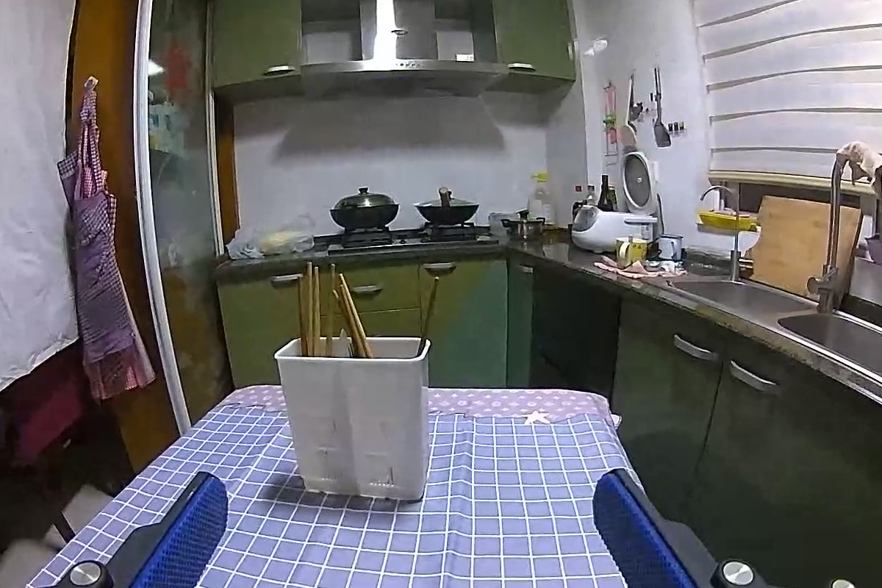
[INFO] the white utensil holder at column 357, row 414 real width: 5 inches
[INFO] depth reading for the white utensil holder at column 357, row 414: 17 inches
